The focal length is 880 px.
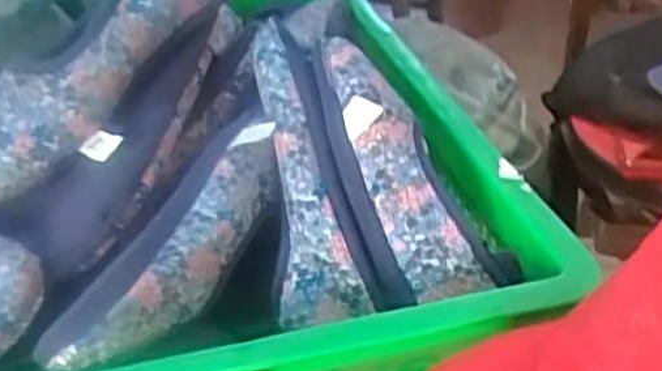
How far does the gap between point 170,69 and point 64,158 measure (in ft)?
0.354

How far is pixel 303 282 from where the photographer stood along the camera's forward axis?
1.899ft

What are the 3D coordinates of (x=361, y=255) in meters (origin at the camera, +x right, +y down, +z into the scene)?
(0.019, 0.045, 0.569)

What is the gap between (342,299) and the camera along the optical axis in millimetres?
559

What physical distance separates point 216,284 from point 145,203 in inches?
2.77

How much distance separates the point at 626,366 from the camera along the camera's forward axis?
326 mm

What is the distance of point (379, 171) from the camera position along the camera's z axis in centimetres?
58.2

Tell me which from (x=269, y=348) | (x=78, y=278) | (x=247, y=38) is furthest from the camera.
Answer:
(x=247, y=38)

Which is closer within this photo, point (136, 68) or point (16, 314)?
point (16, 314)

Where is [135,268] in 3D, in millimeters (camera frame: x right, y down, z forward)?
(-120, 51, 534)

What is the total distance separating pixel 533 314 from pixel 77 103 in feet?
1.010

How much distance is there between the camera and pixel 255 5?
97.8cm

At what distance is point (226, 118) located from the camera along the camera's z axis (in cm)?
64.7

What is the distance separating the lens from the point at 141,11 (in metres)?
0.590

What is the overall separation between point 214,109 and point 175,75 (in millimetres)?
41

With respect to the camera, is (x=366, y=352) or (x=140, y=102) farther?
(x=140, y=102)

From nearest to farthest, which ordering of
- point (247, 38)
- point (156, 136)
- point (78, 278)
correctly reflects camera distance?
point (78, 278), point (156, 136), point (247, 38)

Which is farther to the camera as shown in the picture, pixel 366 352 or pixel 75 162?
pixel 75 162

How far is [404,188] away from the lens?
22.90 inches

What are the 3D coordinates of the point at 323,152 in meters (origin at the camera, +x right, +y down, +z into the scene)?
(-0.005, -0.022, 0.589)

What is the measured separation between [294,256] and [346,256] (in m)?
0.044

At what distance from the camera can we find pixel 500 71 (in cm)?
158.9

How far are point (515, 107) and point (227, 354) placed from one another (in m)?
1.142
